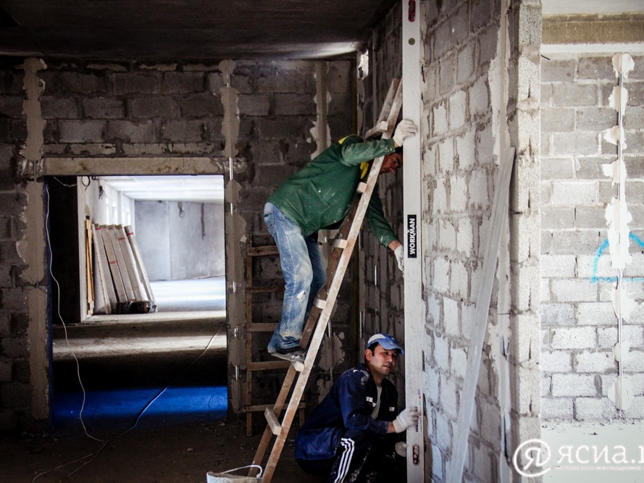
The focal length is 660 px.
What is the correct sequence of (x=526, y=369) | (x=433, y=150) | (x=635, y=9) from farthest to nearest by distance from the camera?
(x=635, y=9) → (x=433, y=150) → (x=526, y=369)

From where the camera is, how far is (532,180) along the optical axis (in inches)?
101

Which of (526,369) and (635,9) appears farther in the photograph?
(635,9)

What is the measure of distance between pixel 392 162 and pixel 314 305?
93 cm

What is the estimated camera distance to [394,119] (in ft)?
11.6

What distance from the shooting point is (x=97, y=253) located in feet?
38.4

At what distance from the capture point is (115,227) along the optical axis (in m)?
12.7

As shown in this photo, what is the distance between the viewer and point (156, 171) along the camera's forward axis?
5.12m

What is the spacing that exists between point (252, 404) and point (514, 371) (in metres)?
3.05

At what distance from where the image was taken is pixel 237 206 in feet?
17.0

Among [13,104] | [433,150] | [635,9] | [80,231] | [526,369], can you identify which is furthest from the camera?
[80,231]

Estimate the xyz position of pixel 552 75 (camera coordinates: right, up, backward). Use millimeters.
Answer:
(1524, 1098, -4379)

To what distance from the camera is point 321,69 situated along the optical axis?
207 inches

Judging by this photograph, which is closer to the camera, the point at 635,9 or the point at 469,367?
the point at 469,367

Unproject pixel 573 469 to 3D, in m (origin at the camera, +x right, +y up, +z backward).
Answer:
(1.39, -1.26, -3.66)

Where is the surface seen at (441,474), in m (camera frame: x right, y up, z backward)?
(0.60, -1.17, -3.31)

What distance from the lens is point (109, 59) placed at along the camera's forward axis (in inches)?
201

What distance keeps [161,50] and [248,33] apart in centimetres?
79

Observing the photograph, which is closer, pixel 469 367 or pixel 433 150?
pixel 469 367

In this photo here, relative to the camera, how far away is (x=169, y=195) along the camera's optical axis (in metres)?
17.4

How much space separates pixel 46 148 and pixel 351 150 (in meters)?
2.75

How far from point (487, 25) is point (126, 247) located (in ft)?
35.1

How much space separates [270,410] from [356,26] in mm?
2580
